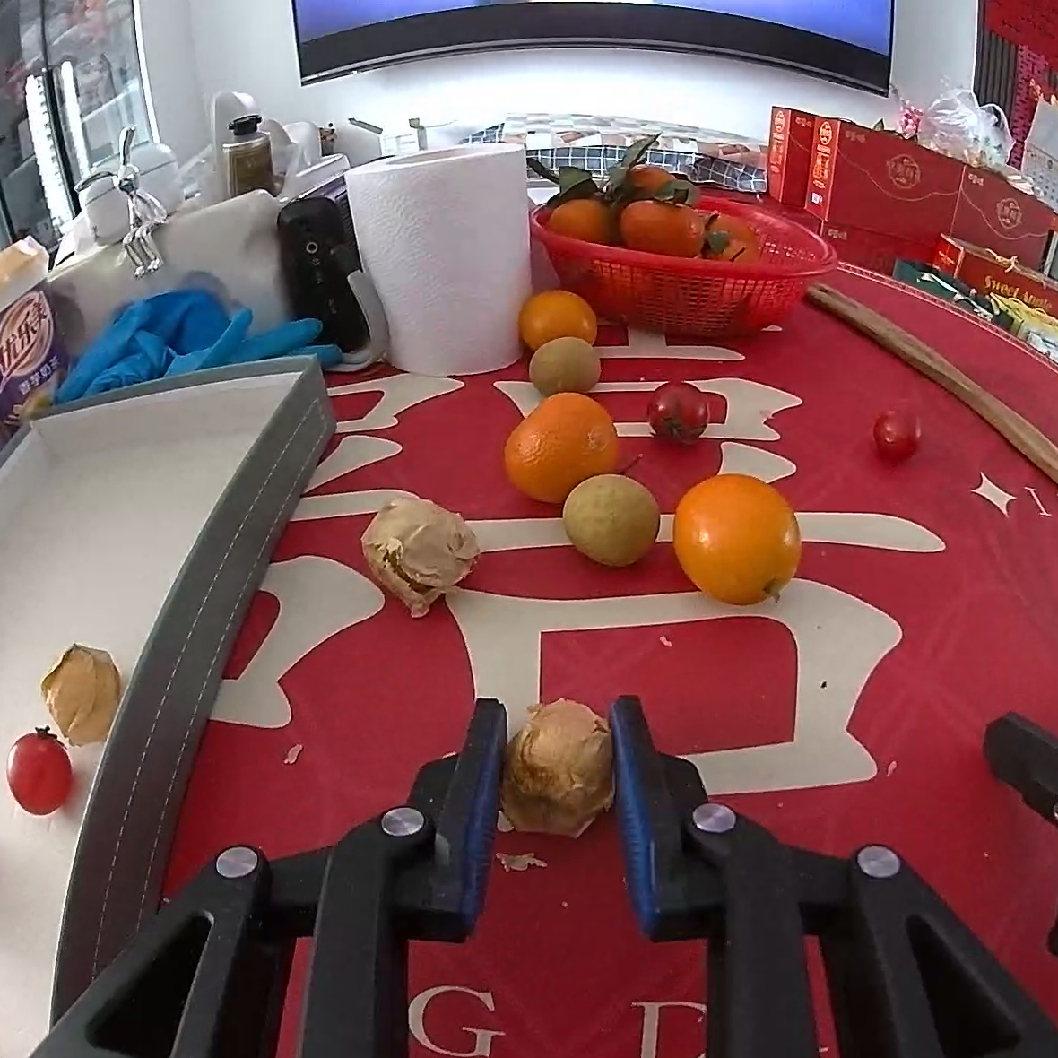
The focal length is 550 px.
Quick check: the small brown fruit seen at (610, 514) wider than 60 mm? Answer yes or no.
no

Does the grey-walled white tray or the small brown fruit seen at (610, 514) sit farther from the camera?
grey-walled white tray

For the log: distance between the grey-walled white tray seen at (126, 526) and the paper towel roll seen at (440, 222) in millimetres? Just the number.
178

